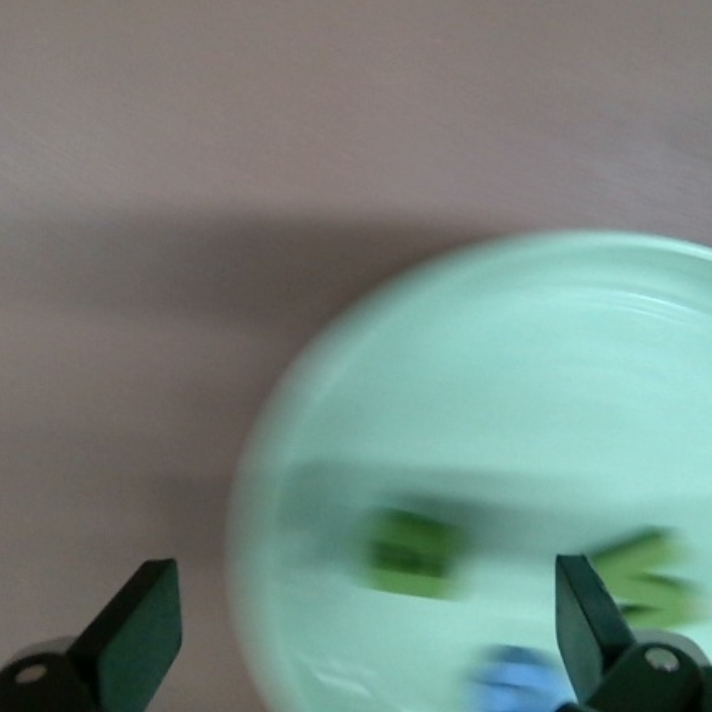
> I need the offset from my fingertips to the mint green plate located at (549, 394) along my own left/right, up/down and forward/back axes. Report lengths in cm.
Roughly 5.4 centimetres right, 3.8 centimetres up and 3.6 centimetres forward.
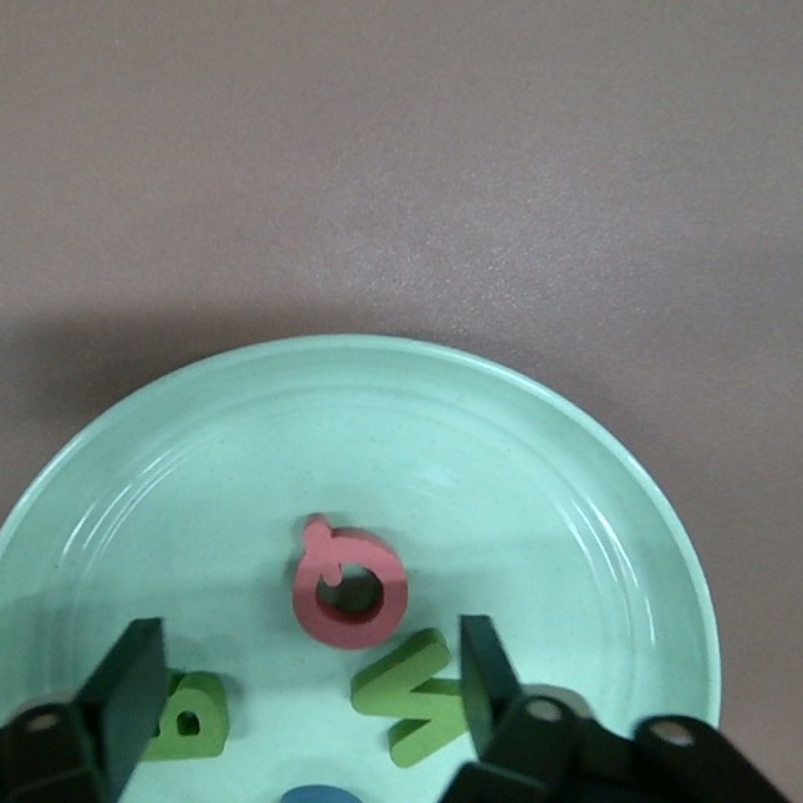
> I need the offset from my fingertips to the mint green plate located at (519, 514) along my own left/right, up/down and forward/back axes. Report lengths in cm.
Roughly 5.8 centimetres right, 2.6 centimetres up and 2.1 centimetres forward.
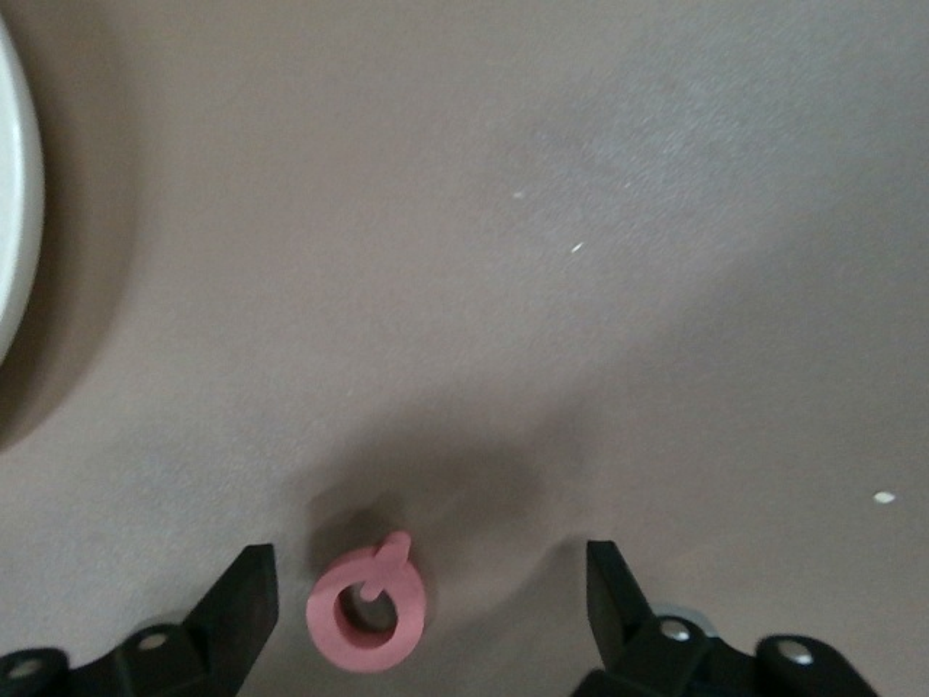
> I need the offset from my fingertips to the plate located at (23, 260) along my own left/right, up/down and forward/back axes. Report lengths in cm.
Roughly 10.4 centimetres left, 8.5 centimetres up and 0.9 centimetres back.
